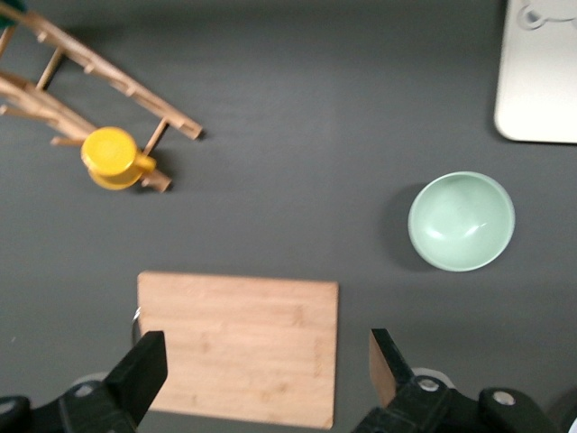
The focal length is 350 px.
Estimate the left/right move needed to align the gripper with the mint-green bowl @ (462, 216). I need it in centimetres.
26.2 cm right.
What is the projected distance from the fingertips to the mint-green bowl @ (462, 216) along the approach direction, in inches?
Approximately 14.0 in.
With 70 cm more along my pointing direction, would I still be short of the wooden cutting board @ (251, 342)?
No.
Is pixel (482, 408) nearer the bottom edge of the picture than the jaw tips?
Yes.
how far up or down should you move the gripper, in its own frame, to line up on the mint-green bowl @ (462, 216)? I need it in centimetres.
3.8 cm up.
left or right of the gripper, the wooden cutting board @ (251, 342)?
Left.
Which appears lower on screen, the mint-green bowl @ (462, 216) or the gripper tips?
The gripper tips.
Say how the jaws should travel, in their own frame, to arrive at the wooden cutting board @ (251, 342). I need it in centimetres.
5.6 cm left / 17.0 cm down / 38.9 cm forward.
